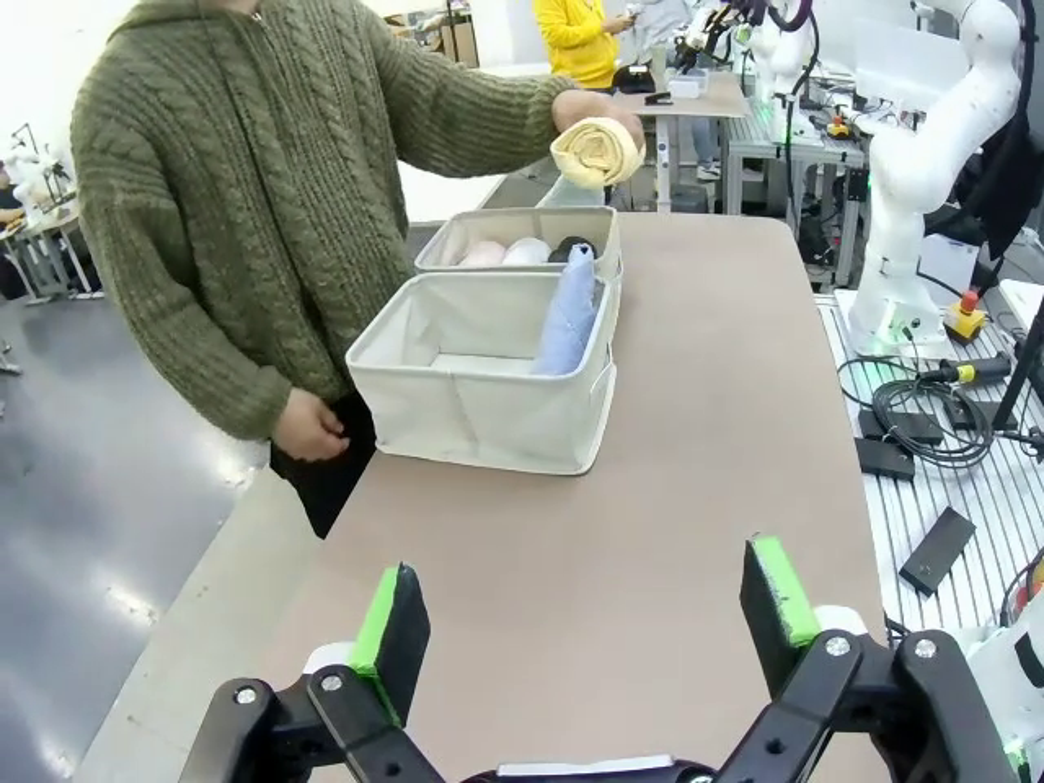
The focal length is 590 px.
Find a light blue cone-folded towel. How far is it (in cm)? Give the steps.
Location: (570, 312)
Edge pixels: (550, 305), (595, 320)
Apparent size = sqrt((595 - 550)**2 + (320 - 305)**2) = 47 px
Real size ~ 5.5 cm
Distance from the camera = focal length * real size / apparent size = 590 * 5.5 / 47 = 69.0 cm
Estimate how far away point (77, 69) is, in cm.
334.0
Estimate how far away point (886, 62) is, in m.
1.99
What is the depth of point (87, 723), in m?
1.26
